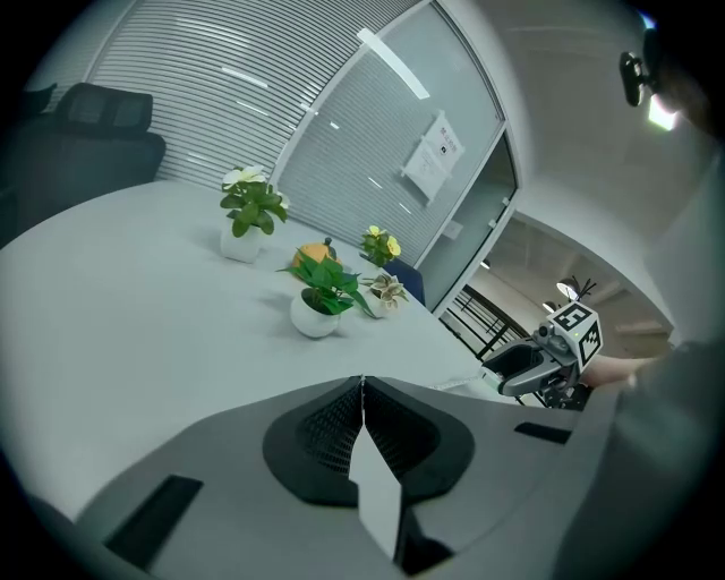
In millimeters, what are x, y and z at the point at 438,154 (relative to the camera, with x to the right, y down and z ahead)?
(470, -838, 820)

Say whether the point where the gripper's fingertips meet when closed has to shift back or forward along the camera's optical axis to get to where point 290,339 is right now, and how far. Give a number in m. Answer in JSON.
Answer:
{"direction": "forward", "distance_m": 0.075}

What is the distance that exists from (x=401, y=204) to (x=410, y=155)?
287mm

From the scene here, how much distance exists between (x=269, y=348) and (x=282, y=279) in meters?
0.15

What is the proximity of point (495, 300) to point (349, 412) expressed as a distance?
416.8 centimetres

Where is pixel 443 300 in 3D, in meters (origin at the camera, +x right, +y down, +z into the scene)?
(1.020, 0.105, 2.006)

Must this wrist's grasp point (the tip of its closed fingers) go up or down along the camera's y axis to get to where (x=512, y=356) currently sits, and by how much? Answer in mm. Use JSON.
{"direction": "down", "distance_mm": 60}

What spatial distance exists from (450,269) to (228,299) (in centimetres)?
218.8

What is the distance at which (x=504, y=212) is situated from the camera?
1566mm

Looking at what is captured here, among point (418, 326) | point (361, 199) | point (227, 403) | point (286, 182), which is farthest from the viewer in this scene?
point (361, 199)

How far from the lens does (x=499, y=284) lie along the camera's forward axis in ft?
10.02

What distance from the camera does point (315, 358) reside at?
181 mm

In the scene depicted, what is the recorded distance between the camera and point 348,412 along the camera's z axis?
0.08 metres

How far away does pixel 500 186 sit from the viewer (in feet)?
5.09

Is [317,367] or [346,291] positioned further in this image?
[346,291]

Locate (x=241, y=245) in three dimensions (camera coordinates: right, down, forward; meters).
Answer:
(-0.182, -0.072, 0.226)

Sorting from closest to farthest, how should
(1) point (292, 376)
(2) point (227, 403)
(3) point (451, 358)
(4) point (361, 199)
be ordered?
1. (2) point (227, 403)
2. (1) point (292, 376)
3. (3) point (451, 358)
4. (4) point (361, 199)

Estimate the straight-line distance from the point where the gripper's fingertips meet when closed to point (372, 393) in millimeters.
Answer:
17

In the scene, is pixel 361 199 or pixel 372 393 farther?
pixel 361 199

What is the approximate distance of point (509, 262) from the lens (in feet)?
8.89

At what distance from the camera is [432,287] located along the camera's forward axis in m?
2.08

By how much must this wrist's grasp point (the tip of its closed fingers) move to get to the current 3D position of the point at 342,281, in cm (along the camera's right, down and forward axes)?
(-3.0, -6.6, 9.4)

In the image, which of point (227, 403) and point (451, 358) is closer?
point (227, 403)

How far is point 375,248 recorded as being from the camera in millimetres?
427

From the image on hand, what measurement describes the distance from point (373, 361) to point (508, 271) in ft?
12.66

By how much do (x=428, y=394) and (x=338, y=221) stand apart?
2.969ft

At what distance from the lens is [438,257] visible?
2.02 m
